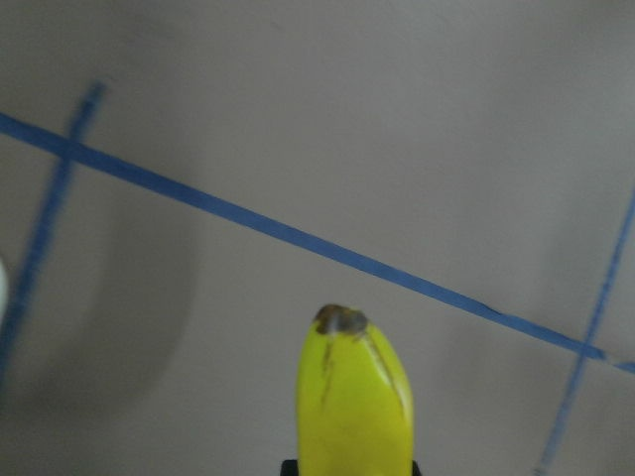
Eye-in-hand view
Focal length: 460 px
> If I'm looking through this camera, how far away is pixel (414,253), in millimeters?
It's 319 millimeters away.
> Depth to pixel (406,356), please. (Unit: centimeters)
32.7 centimeters from the camera.
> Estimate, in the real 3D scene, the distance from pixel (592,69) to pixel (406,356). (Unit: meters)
That's roughly 0.261 meters.
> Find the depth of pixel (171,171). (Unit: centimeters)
26.0 centimeters.
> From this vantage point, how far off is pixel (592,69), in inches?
About 13.9 inches from the camera.
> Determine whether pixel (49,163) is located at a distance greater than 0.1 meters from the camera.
yes
